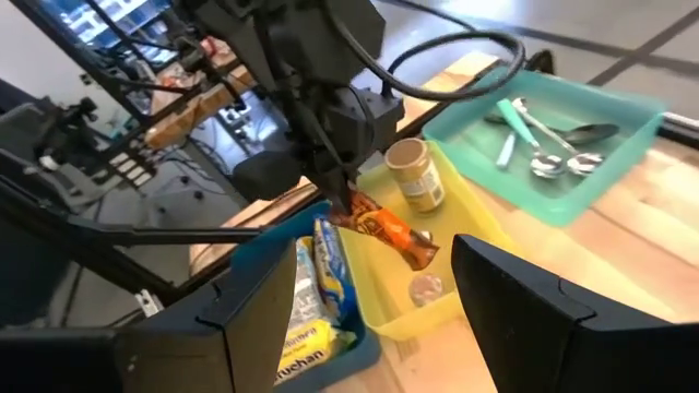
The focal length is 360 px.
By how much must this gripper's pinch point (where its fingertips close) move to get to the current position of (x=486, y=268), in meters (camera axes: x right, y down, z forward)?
(0.026, 0.001, -0.017)

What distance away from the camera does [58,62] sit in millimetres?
2866

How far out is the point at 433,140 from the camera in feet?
1.84

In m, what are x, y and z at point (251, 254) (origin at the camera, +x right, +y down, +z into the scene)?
(-0.160, 0.102, 0.592)

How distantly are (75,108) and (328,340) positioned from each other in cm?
167.7

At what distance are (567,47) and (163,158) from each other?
7.285 feet

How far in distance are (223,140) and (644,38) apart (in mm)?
2642

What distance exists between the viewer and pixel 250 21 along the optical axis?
262mm

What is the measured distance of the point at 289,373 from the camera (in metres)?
0.38

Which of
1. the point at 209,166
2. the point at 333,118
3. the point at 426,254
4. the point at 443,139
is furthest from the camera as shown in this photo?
the point at 209,166

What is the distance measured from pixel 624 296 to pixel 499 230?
5.28 inches

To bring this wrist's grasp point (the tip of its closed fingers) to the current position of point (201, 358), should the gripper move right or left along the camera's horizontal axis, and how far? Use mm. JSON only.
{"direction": "left", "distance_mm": 32}

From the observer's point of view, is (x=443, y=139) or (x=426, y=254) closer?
(x=426, y=254)

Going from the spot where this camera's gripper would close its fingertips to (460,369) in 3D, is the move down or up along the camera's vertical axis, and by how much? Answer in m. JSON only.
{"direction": "down", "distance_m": 0.173}

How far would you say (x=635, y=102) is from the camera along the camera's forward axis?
1.449 feet

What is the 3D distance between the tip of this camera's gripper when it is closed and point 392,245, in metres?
0.27

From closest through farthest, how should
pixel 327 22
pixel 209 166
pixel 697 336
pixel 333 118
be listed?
pixel 697 336
pixel 327 22
pixel 333 118
pixel 209 166

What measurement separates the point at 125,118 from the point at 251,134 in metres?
1.09

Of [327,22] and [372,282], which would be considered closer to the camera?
[327,22]

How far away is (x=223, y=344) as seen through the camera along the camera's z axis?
2.30 inches

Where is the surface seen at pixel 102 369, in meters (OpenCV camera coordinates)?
(-0.025, 0.018, 0.036)

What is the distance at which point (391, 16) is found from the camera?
3342mm

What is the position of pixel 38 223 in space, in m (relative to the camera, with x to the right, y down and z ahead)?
(-0.391, 0.038, 0.444)

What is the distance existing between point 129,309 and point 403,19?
10.229ft

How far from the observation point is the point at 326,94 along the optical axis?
0.30 meters

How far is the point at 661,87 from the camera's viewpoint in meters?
1.52

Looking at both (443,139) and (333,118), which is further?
(443,139)
